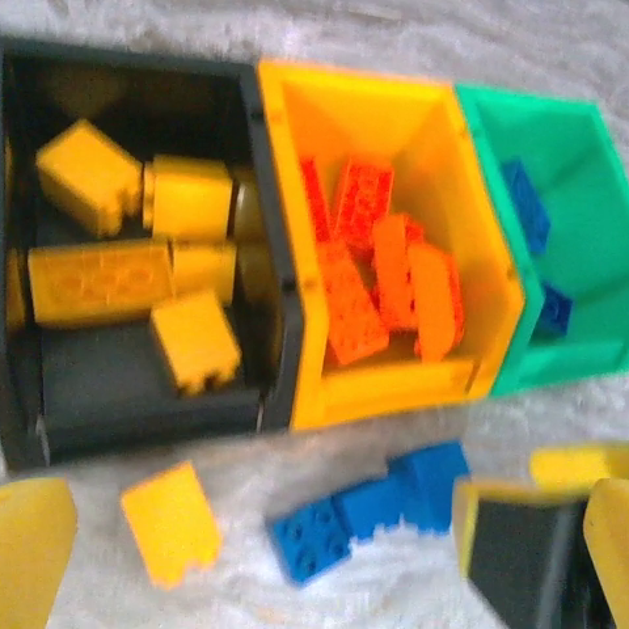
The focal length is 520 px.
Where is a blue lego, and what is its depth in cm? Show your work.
Location: (532, 215)
Edge pixels: (513, 159), (545, 251)
Size in the image = √((545 - 513)² + (251 - 159)²) = 97 px
Actual size ≈ 6.9 cm
Distance = focal length × actual size / size in the image = 520 × 6.9 / 97 = 37.0 cm
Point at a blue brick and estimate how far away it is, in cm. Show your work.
Location: (311, 540)
Edge pixels: (279, 557), (344, 525)
Size in the image = √((344 - 279)² + (557 - 525)²) = 72 px
Actual size ≈ 3.5 cm
Distance = focal length × actual size / size in the image = 520 × 3.5 / 72 = 25.3 cm
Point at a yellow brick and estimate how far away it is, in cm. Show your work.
Location: (168, 514)
Edge pixels: (153, 479), (189, 565)
Size in the image = √((189 - 153)² + (565 - 479)²) = 93 px
Actual size ≈ 3.9 cm
Distance = focal length × actual size / size in the image = 520 × 3.9 / 93 = 21.8 cm
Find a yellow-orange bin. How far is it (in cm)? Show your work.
Location: (329, 114)
Edge pixels: (381, 76), (411, 407)
Size in the image = √((411 - 381)² + (407 - 76)²) = 332 px
Actual size ≈ 18.3 cm
Distance = focal length × actual size / size in the image = 520 × 18.3 / 332 = 28.7 cm
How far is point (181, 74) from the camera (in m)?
0.243
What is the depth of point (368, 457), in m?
0.292
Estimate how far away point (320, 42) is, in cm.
38.8
